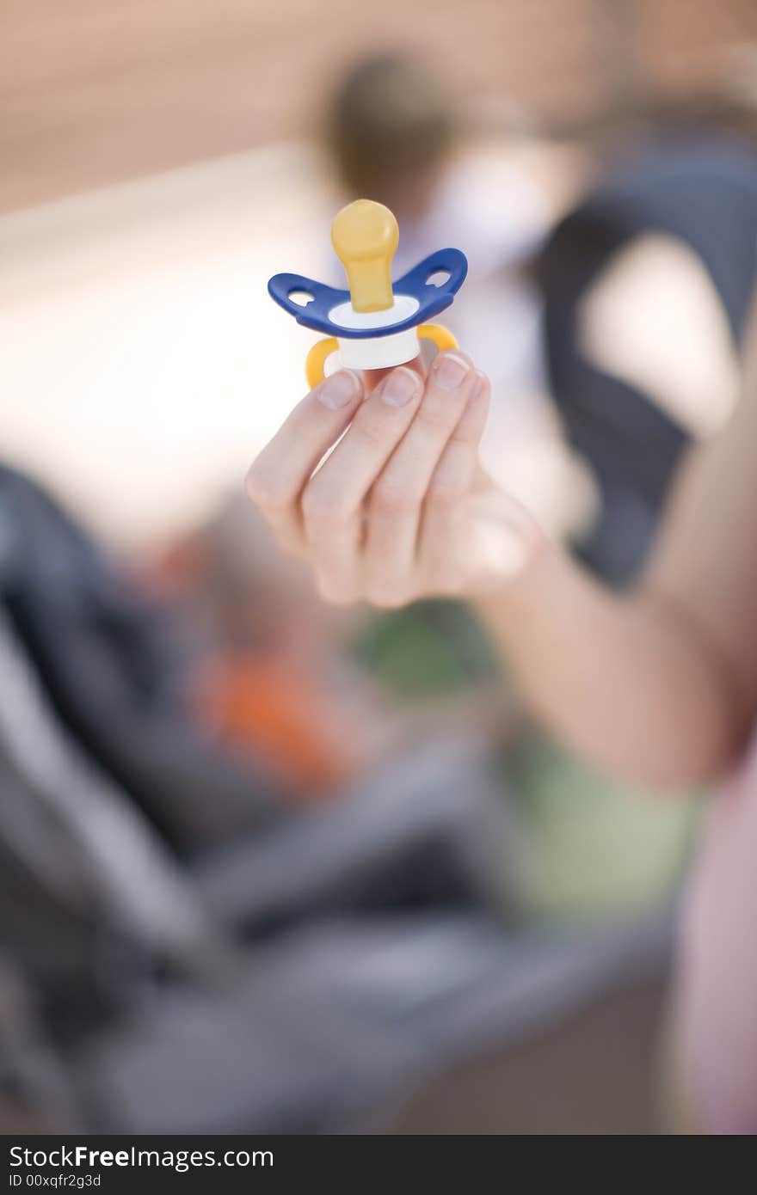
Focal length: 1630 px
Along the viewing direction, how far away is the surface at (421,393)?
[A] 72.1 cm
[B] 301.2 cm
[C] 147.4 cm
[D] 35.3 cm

[D]

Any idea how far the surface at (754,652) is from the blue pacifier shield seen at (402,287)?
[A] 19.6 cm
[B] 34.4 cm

[A]

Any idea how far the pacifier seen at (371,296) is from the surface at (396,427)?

2.9 cm

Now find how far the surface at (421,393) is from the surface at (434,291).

2.2 cm

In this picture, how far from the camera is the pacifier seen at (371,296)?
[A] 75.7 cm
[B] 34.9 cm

[B]

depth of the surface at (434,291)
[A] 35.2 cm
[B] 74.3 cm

[A]

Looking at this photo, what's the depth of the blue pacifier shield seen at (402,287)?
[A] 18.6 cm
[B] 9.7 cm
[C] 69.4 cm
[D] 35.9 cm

[D]

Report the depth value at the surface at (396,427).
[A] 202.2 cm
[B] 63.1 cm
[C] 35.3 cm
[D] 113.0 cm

[C]

